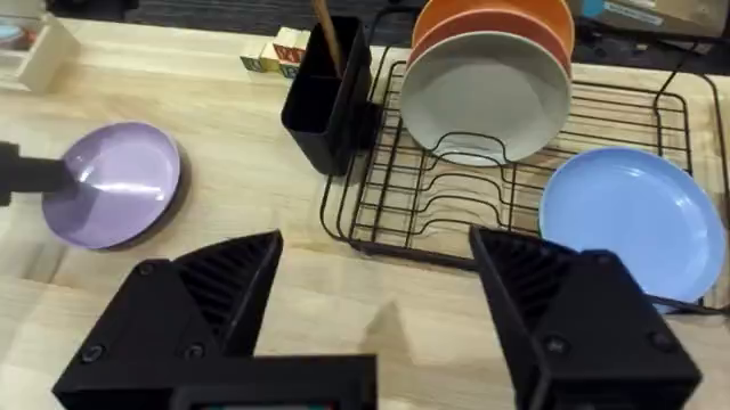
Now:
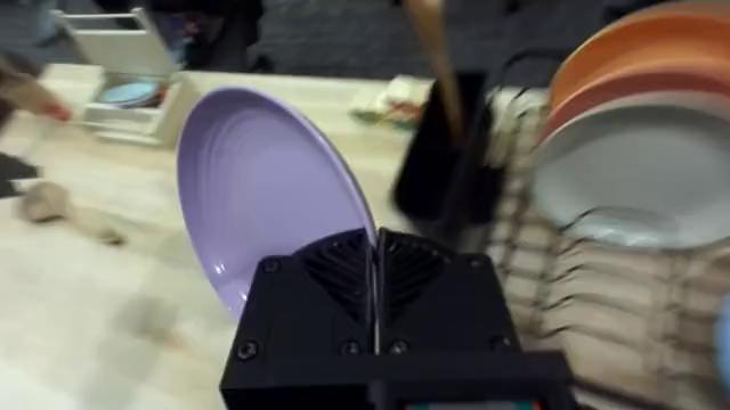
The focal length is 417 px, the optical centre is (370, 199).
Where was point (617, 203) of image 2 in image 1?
[466, 125]
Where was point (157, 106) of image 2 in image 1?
[27, 50]
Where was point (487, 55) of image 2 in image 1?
[374, 35]
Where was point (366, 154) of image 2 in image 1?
[259, 97]
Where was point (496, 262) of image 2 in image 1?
[378, 183]
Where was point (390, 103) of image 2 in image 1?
[280, 47]
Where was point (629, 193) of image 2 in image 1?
[473, 115]
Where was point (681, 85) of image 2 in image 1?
[499, 20]
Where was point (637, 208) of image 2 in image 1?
[480, 129]
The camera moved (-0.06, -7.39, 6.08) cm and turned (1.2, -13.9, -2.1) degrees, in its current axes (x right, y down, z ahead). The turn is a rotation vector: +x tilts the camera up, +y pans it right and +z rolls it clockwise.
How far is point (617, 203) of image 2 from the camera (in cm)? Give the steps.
Match in image 1: (466, 125)
Lens distortion: small
Corrected for the turn = (466, 125) rotated by (-1.2, 13.9, 2.1) degrees = (583, 133)
Shift in y = 133 − 203 = -70 px
Pixels from centre = 133 − 199 = -66 px
Depth = (focal length × move down − pixels from centre × move ahead) / shift = (417 × (-7.39) − (-66) × 6.08) / (-70) = (-3081.63 − (-401.28)) / (-70) = -2680.35 / (-70) = 38.3 cm
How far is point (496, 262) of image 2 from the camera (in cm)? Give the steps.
Match in image 1: (378, 183)
Lens distortion: small
Corrected for the turn = (378, 183) rotated by (-1.2, 13.9, 2.1) degrees = (482, 194)
Shift in y = 194 − 262 = -68 px
Pixels from centre = 194 − 199 = -5 px
Depth = (focal length × move down − pixels from centre × move ahead) / shift = (417 × (-7.39) − (-5) × 6.08) / (-68) = (-3081.63 − (-30.4)) / (-68) = -3051.23 / (-68) = 44.9 cm
